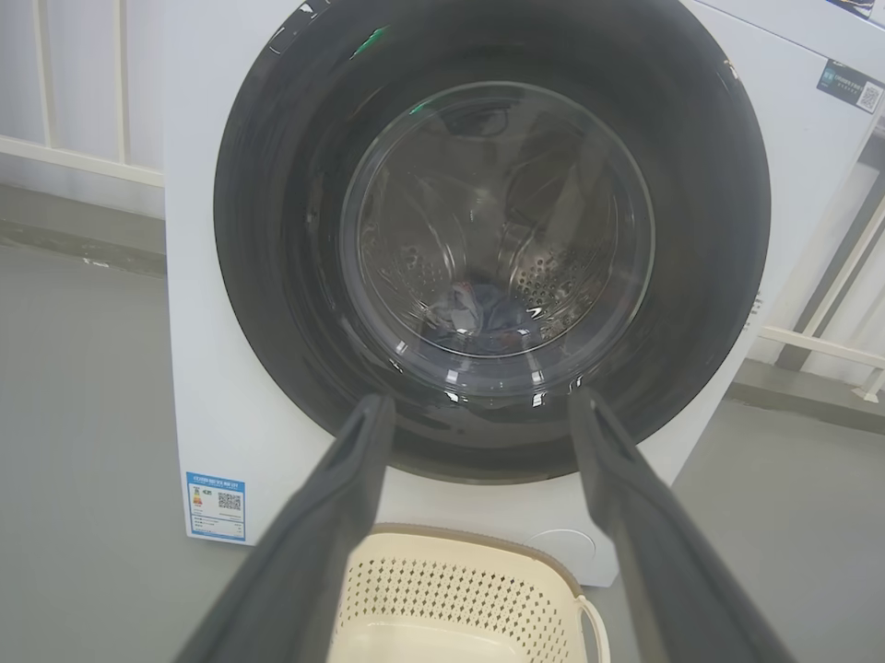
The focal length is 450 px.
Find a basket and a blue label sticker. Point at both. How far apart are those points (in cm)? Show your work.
Basket: at (454, 597), depth ≈ 56.6 cm
Blue label sticker: at (213, 494), depth ≈ 52.9 cm
Offset across the image ≈ 31.9 cm
Depth offset = 56.6 − 52.9 = 3.7 cm
Straight-line distance = √(offset across the image² + depth offset²) = √(31.9² + 3.7²) = 32.1 cm
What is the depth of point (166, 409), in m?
0.760
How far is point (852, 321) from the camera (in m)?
1.601
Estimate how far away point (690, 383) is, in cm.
45.6
